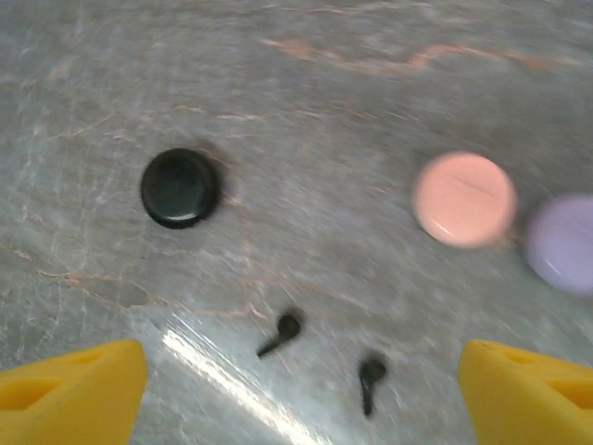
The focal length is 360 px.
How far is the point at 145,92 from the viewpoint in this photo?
0.24 m

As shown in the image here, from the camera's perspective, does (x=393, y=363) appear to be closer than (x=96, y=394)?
No

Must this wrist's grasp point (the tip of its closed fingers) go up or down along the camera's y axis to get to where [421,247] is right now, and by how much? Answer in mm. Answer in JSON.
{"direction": "up", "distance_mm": 19}

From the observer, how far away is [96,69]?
0.24 meters

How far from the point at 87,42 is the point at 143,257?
154mm

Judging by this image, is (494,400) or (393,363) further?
(393,363)

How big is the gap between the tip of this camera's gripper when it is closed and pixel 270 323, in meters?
0.13

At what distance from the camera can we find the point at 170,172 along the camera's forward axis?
0.21m

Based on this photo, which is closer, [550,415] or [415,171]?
[550,415]

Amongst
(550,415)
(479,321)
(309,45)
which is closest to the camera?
(550,415)

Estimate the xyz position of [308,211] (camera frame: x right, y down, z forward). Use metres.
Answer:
(0.005, -0.005, 0.219)

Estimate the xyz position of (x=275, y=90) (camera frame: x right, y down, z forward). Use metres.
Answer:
(-0.015, -0.080, 0.225)

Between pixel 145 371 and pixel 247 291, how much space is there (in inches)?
5.03

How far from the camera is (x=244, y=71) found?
0.750 ft

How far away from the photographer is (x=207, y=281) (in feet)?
0.74

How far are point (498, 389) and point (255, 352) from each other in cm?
16.6

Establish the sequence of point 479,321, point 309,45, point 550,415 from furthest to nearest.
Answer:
point 309,45, point 479,321, point 550,415

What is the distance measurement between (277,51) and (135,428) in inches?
10.10

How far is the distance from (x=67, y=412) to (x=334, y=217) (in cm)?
16.8

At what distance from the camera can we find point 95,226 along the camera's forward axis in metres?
0.24

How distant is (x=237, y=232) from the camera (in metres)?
0.23

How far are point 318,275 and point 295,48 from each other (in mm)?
141

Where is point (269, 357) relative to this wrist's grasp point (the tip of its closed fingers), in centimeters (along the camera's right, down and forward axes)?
(-1.9, 4.8, 12.6)

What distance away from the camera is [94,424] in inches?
2.87

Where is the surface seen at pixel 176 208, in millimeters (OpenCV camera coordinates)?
(-72, -7, 212)

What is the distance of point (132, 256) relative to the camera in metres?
0.23

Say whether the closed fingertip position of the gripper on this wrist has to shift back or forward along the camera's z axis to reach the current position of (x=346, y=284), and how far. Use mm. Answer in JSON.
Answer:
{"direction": "forward", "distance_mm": 120}
